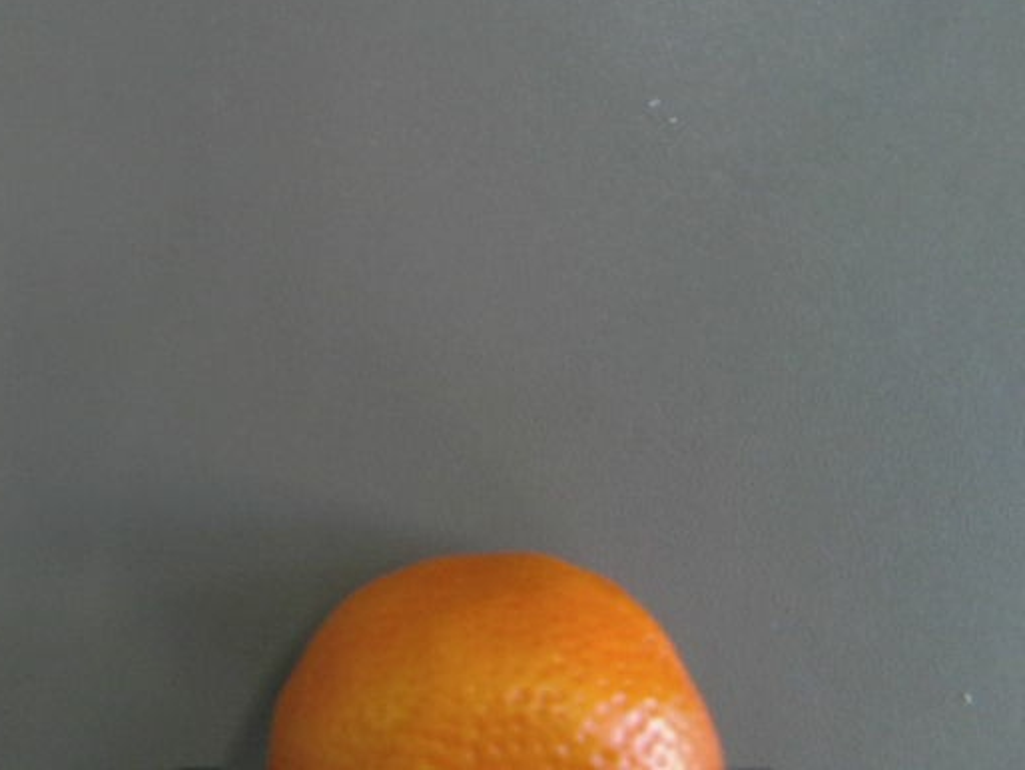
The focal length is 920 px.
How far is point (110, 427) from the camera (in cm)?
18.4
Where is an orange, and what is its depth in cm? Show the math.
Position in the image: (469, 661)
Edge pixels: (300, 661), (679, 661)
Size in pixels = 679 - 300 = 379 px
True size ~ 6.0 cm
Depth = focal length * true size / size in pixels = 920 * 6.0 / 379 = 14.6 cm
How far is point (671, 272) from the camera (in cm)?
18.2
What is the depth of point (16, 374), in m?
0.18
